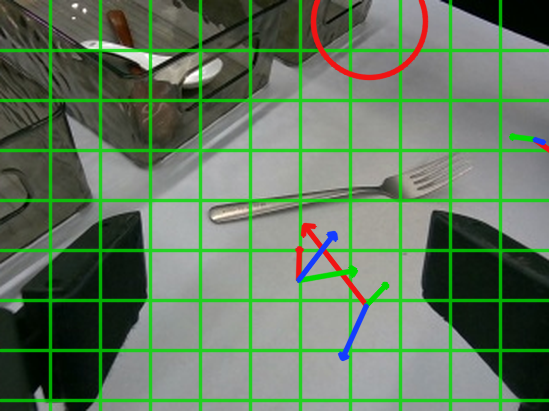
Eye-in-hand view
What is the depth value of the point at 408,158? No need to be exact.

0.31 meters from the camera.

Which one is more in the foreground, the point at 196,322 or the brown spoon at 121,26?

Closer: the point at 196,322

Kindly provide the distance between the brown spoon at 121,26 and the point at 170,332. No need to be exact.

Looks like 0.28 meters.

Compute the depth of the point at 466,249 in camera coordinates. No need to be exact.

I'd estimate 0.08 meters.

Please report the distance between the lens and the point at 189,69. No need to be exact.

I'd estimate 0.23 meters.

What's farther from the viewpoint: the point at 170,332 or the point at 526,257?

The point at 170,332 sits farther back.

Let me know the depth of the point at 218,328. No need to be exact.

It's 0.20 meters away.

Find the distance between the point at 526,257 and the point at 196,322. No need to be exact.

Estimated: 0.17 meters.

